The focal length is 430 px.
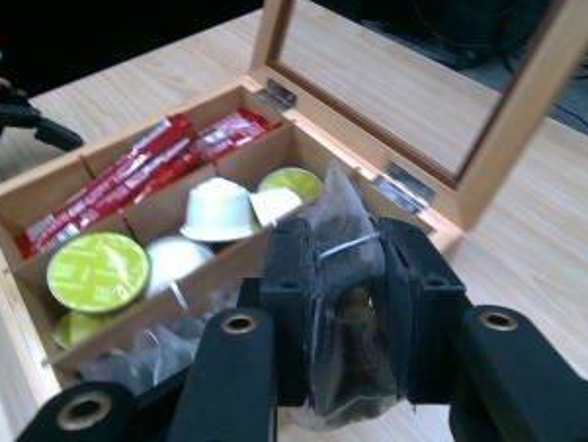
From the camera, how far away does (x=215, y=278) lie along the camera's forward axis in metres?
0.250

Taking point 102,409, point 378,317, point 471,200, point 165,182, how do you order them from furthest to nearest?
point 165,182 → point 471,200 → point 378,317 → point 102,409

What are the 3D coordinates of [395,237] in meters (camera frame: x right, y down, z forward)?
(0.023, 0.004, 0.096)

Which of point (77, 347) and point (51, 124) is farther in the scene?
point (51, 124)

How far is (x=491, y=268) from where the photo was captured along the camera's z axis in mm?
315

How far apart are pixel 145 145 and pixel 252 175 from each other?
0.081m

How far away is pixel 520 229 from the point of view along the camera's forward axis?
0.337 meters

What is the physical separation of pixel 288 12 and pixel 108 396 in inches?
12.81

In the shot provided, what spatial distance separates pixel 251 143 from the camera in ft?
1.005

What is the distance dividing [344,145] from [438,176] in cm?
7.2

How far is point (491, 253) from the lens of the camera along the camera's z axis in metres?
0.324

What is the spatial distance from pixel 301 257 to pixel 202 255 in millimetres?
194

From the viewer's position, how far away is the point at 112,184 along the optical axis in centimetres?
30.4

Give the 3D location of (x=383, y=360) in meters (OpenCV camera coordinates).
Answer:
(0.019, 0.029, 0.089)

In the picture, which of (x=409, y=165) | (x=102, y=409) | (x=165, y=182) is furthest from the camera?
(x=165, y=182)

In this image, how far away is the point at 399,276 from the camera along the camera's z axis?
0.083m

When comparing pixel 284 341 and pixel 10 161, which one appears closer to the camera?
pixel 284 341

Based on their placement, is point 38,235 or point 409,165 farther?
point 38,235

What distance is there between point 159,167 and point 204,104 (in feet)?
0.237

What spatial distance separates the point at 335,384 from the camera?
8.7 centimetres

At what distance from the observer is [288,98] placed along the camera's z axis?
1.084ft

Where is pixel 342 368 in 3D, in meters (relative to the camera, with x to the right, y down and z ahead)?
(0.010, 0.031, 0.088)
